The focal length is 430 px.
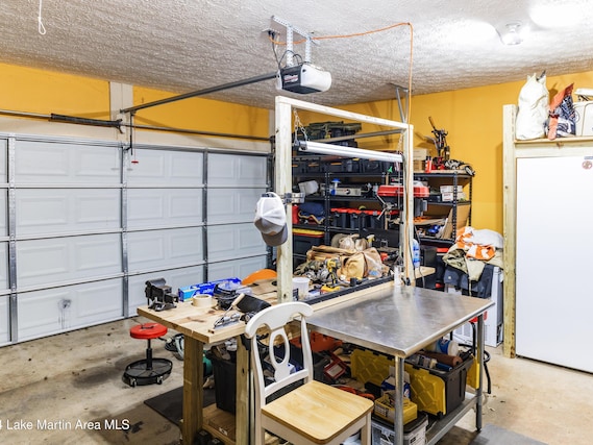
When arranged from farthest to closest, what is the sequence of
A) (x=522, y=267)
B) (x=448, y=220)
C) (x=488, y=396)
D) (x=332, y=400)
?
1. (x=448, y=220)
2. (x=522, y=267)
3. (x=488, y=396)
4. (x=332, y=400)

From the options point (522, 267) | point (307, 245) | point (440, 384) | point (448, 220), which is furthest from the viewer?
point (307, 245)

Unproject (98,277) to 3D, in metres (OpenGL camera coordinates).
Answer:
(-2.19, -0.61, -4.81)

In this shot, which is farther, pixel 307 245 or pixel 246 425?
pixel 307 245

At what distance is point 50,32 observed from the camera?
10.6 feet

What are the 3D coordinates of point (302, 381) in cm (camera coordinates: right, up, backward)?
(3, -88, -239)

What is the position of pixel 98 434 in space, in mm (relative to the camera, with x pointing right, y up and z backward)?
(-1253, -1339, -2745)

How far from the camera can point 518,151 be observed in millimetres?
3899

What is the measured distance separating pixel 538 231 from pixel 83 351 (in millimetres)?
4281

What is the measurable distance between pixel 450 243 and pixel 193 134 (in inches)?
135

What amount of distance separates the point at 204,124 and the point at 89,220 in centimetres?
194

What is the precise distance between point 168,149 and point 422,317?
3963 mm

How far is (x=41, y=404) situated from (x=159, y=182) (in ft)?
9.21

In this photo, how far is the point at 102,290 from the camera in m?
4.85

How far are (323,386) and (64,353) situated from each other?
3.02 meters

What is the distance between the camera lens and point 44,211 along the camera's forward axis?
4.40 metres

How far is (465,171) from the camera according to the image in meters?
4.68

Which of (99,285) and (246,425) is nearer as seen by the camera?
(246,425)

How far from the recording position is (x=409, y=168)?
318 centimetres

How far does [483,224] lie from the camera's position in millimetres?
4867

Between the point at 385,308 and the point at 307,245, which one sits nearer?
the point at 385,308

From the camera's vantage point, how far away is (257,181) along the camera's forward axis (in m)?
6.35

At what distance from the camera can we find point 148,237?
520cm
